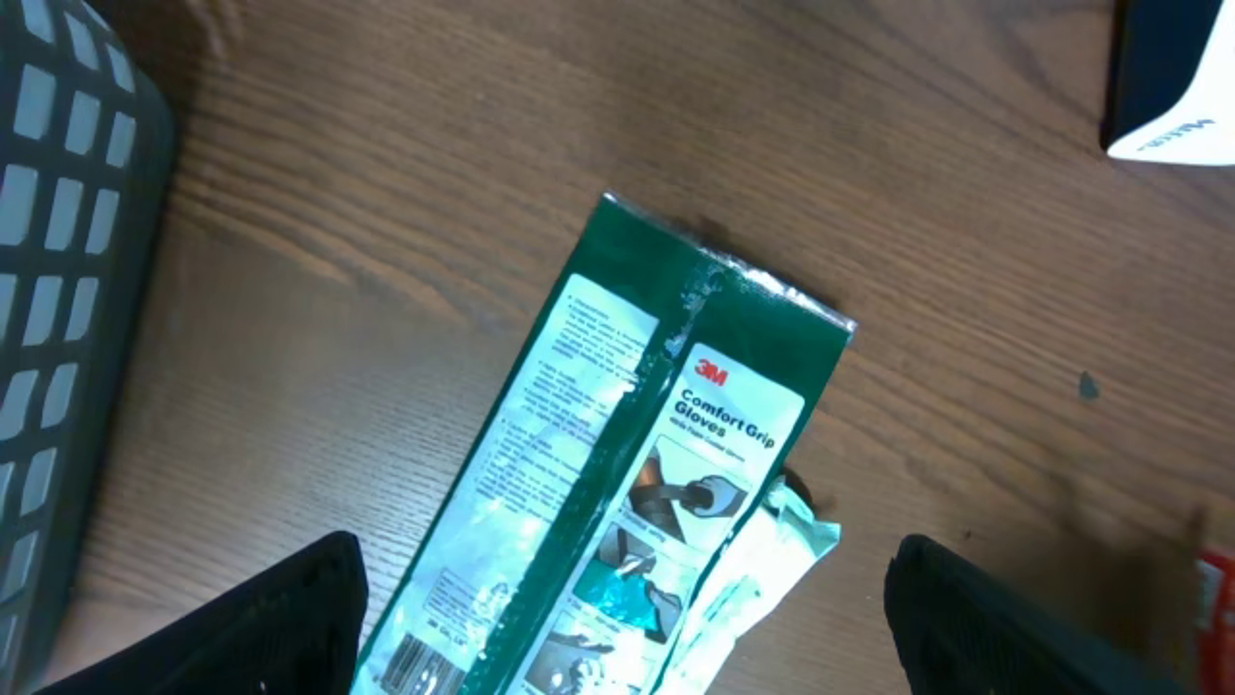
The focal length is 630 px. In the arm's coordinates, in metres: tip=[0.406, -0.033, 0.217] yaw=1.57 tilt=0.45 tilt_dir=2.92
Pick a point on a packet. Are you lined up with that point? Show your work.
Packet: at (680, 356)
Where the gripper would land: (575, 409)
Error right in the image ≈ 0.049 m
Error up in the image ≈ 0.026 m
Image right, in the arm's axes = (cos(yaw), sin(yaw)) = (cos(1.57), sin(1.57)) = (0.001, 1.000)
Image up, in the arm's axes = (-sin(yaw), cos(yaw)) = (-1.000, 0.001)
Move = error right * image right + error up * image up = 0.049 * (0.001, 1.000) + 0.026 * (-1.000, 0.001) = (-0.026, 0.049) m
Target = tip + move = (0.406, -0.033) + (-0.026, 0.049) = (0.380, 0.016) m
Distance to move = sqrt((-0.026)^2 + 0.049^2) = 0.055 m
Lined up (within 0.02 m)? 0.055 >= 0.02, so no
